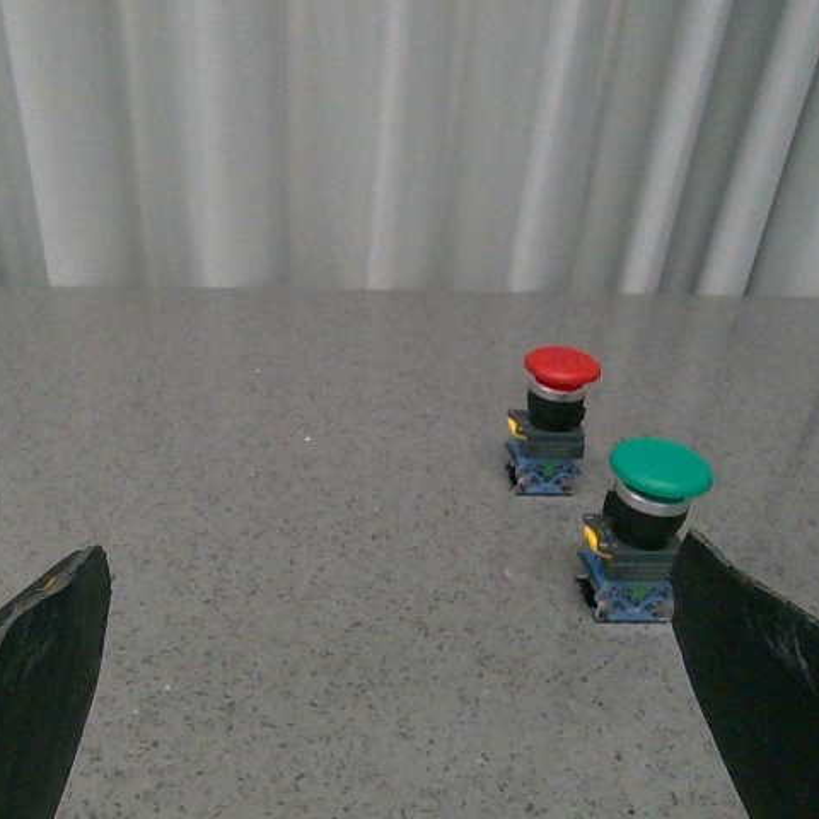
If the gripper fingers can only open to 22 millimetres, is the red-capped push button at column 558, row 367 narrow enough to fit between them? Answer: No.
Camera directions only: what left/right, up/down and forward/back move takes the red-capped push button at column 558, row 367 to the green-capped push button at column 664, row 470? Answer: Right by 12 millimetres, down by 45 millimetres, back by 80 millimetres.
